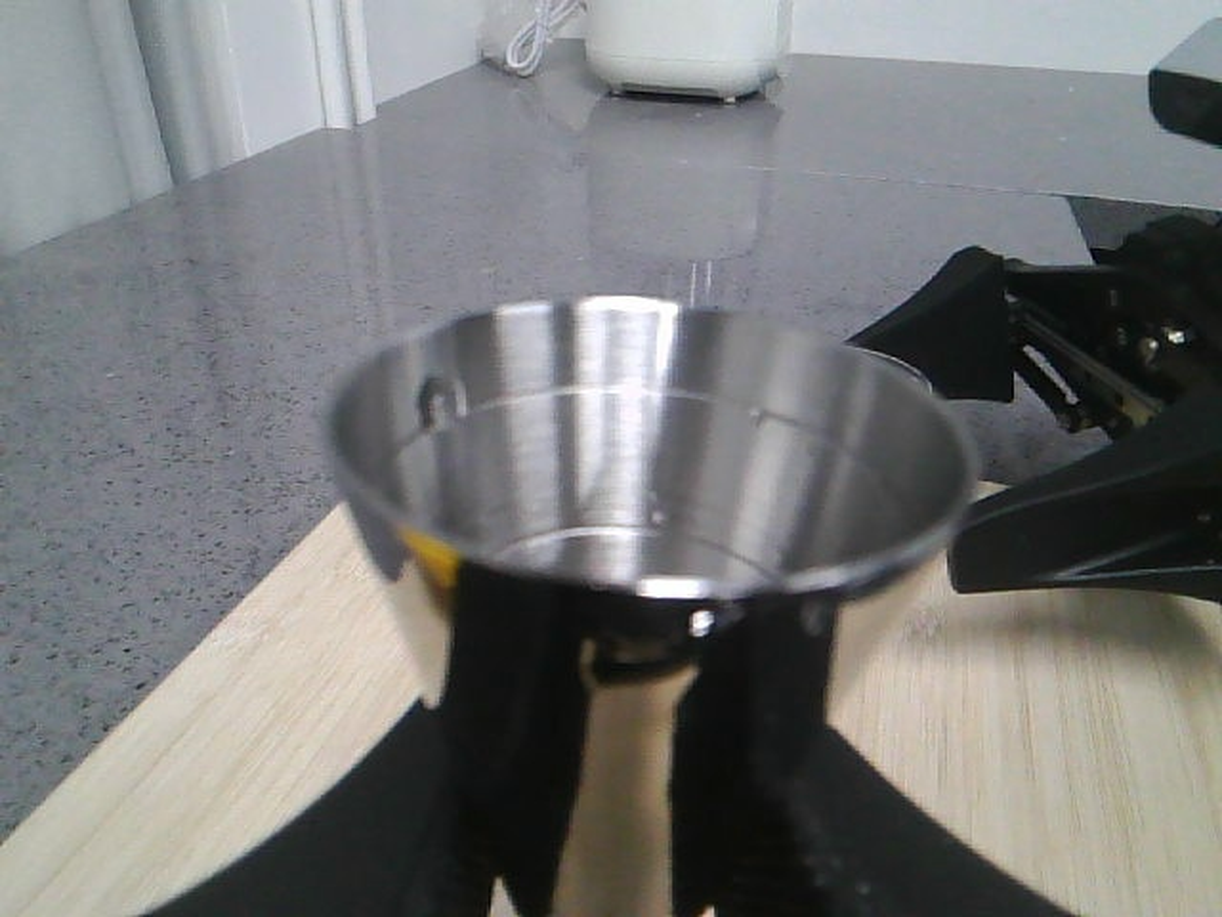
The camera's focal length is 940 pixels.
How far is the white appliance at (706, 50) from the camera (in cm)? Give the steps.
True size ≈ 20.7 cm
Endpoints: (587, 50), (787, 50)
Size in the image = 787 − 587 = 200 px
Depth = focal length × true size ÷ size in the image = 940 × 20.7 ÷ 200 = 97.3 cm
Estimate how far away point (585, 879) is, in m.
0.077
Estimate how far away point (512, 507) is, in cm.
11.2
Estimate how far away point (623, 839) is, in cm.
7.2
